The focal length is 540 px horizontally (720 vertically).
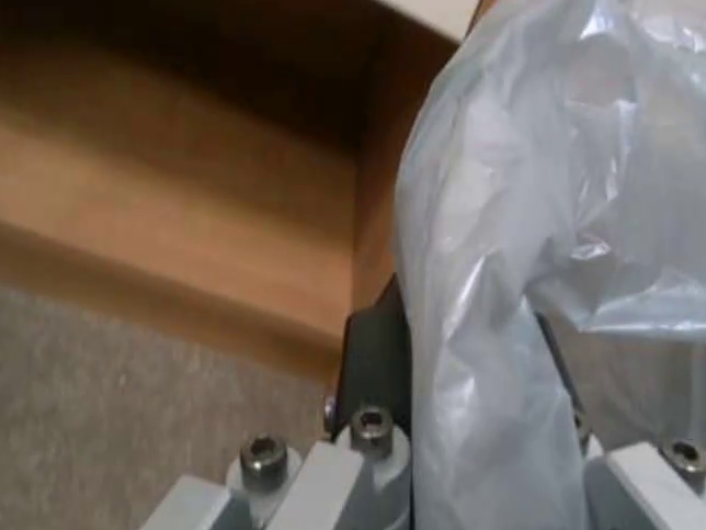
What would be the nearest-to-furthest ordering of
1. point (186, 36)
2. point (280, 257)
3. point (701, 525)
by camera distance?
1. point (701, 525)
2. point (280, 257)
3. point (186, 36)

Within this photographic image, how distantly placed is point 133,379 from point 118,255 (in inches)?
2.93

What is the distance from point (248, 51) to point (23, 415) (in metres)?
0.353

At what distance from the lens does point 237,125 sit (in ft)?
1.730

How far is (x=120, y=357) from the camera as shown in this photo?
16.91 inches

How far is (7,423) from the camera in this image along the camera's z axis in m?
0.383

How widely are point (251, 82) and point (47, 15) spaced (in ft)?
0.610

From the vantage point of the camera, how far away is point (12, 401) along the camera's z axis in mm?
392

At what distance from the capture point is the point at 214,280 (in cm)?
42.2

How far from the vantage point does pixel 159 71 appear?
528 millimetres

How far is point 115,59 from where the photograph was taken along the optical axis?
51.5 cm

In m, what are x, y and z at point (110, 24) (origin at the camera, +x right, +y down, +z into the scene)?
(-0.235, -0.175, 0.539)

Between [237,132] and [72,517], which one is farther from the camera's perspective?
[237,132]

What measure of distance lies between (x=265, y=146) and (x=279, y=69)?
0.353 feet

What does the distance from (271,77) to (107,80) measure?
164mm

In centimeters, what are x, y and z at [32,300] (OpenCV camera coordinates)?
(-25.1, 2.1, 43.2)

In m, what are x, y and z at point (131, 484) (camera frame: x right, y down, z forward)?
(-0.158, 0.118, 0.385)

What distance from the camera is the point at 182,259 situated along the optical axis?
422 millimetres

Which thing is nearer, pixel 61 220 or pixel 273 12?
pixel 61 220

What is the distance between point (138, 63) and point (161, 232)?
166mm

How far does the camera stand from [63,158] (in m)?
0.432

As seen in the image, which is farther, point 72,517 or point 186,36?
point 186,36

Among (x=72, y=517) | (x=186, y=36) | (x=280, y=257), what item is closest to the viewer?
(x=72, y=517)
